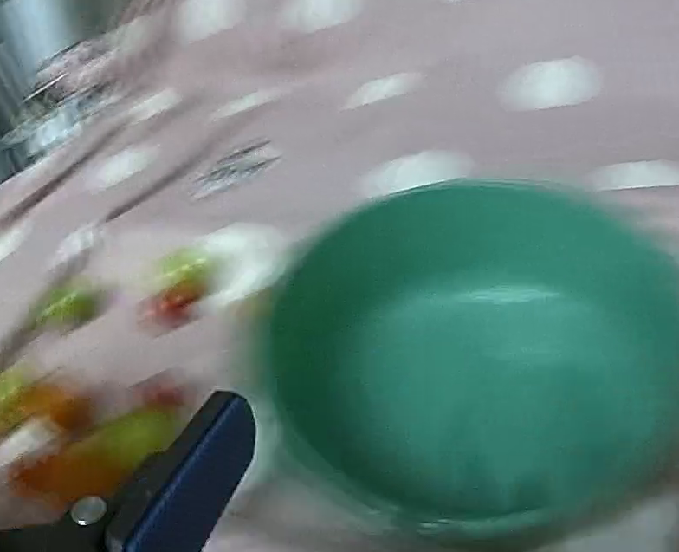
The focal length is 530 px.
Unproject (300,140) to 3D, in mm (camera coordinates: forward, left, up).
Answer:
(553, 45, 141)

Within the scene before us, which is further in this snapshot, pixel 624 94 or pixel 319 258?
pixel 624 94

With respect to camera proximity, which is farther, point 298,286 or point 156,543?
point 298,286

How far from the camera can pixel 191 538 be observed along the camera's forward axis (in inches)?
3.40

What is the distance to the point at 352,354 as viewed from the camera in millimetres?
307

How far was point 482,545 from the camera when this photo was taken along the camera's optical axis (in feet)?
0.67

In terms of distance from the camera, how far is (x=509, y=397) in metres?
0.27

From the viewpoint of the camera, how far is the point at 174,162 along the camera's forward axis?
0.57 metres

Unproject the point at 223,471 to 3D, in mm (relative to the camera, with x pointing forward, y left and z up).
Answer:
(102, 25, -39)

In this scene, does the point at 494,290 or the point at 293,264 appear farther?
the point at 494,290

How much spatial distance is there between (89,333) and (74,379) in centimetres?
4.8

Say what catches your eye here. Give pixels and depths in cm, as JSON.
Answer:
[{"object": "bowl", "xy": [481, 364], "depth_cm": 28.8}]

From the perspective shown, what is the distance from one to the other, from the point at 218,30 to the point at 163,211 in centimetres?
34.8

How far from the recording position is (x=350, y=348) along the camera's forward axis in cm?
30.8

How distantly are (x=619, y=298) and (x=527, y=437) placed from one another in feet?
0.30

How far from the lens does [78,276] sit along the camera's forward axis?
0.45m

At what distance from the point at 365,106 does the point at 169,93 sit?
0.35 m

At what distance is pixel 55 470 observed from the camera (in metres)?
0.26
